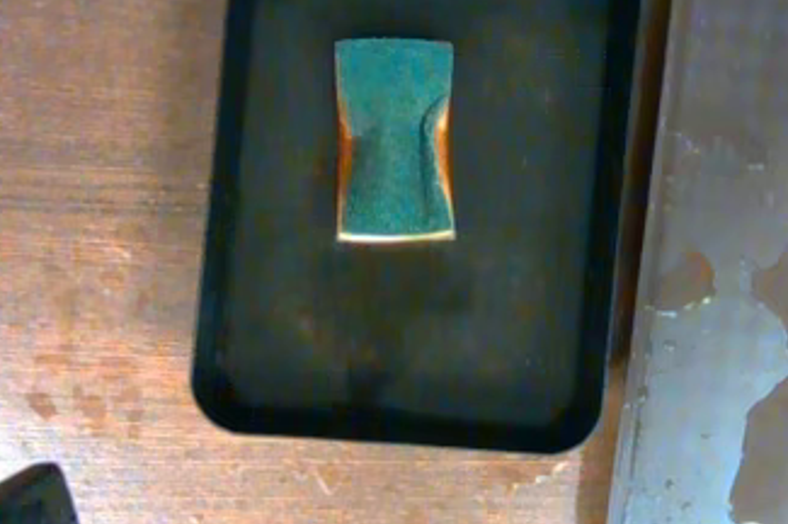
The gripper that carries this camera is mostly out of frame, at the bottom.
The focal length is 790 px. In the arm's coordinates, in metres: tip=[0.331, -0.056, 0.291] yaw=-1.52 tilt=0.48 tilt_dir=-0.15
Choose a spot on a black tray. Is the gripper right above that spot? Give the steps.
Black tray: at (406, 343)
Spot straight below the gripper: (409, 296)
Error right in the picture ≈ -0.001 m
Error up in the picture ≈ -0.024 m
Picture right, in the arm's axes = (cos(yaw), sin(yaw)) = (cos(-1.52), sin(-1.52)) = (0.051, -0.999)
Picture up, in the arm's axes = (-sin(yaw), cos(yaw)) = (0.999, 0.051)
Move = error right × picture right + error up × picture up = -0.001 × (0.051, -0.999) + (-0.024) × (0.999, 0.051) = (-0.024, 0.000) m
Goal = tip + move = (0.331, -0.056) + (-0.024, 0.000) = (0.307, -0.056) m
Distance to move = √((-0.024)² + 0.000²) = 0.024 m
Lined up (within 0.02 m)? 0.024 ≥ 0.02, so no
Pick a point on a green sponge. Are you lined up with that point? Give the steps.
Green sponge: at (396, 69)
Spot straight below the gripper: (409, 296)
Error right in the picture ≈ -0.007 m
Error up in the picture ≈ 0.109 m
Picture right, in the arm's axes = (cos(yaw), sin(yaw)) = (cos(-1.52), sin(-1.52)) = (0.051, -0.999)
Picture up, in the arm's axes = (-sin(yaw), cos(yaw)) = (0.999, 0.051)
Move = error right × picture right + error up × picture up = -0.007 × (0.051, -0.999) + 0.109 × (0.999, 0.051) = (0.109, 0.013) m
Goal = tip + move = (0.331, -0.056) + (0.109, 0.013) = (0.440, -0.043) m
Distance to move = √(0.109² + 0.013²) = 0.110 m
Lined up (within 0.02 m)? 0.110 ≥ 0.02, so no
